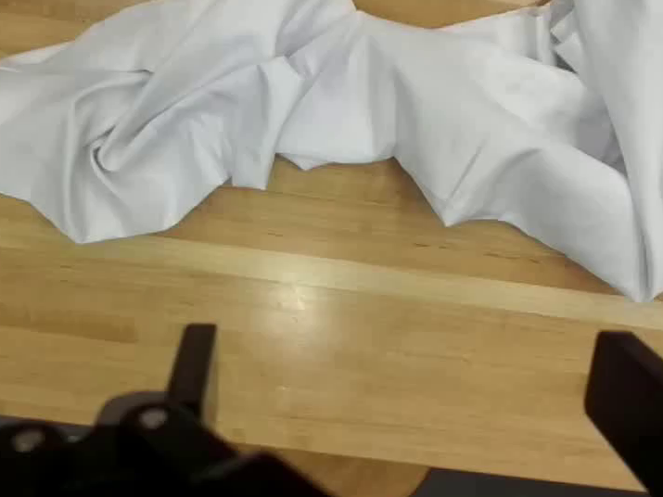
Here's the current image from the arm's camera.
The distance from the camera to point (350, 53) comes out to 48 cm.
Relative to point (394, 82), point (163, 338) is further back by 10 cm.
Seen from the camera, point (493, 147) lies at a depth of 46 cm.
Point (225, 249) sits 55 cm from the camera.
Judging by eye, point (640, 301) is 53 cm from the camera.
The vector from point (394, 82) to point (350, 53) has a length of 4 cm.
The camera sees point (627, 15) at a depth of 45 cm.
